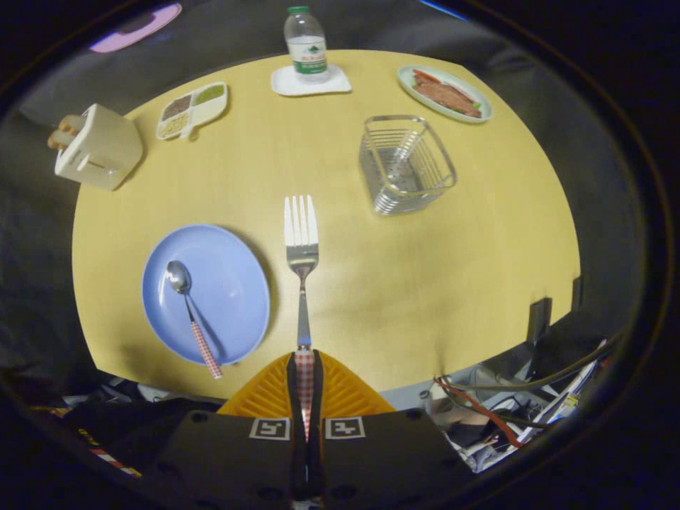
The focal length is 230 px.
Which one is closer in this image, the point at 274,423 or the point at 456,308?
the point at 274,423

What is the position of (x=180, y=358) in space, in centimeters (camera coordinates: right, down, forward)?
(-24.1, 18.6, 26.3)

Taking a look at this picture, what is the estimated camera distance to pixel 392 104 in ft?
1.069

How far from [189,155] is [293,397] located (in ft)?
1.350

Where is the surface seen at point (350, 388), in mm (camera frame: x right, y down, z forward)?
(8, 72, 94)

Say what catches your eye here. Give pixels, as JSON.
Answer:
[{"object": "silver fork", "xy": [301, 245]}]

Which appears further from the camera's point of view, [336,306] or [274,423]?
[336,306]

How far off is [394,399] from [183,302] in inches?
47.44

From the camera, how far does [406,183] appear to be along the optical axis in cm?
29.3

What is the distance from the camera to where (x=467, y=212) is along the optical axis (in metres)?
0.306

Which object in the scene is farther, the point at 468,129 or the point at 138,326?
the point at 468,129

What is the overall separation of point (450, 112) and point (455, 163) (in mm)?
127

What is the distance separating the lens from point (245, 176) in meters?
0.295

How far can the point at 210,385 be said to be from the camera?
25.8 cm

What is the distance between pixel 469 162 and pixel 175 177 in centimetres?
48.7

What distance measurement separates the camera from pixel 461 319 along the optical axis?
0.939 ft

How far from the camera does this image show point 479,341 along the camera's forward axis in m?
0.283

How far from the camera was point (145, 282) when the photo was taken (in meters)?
0.249
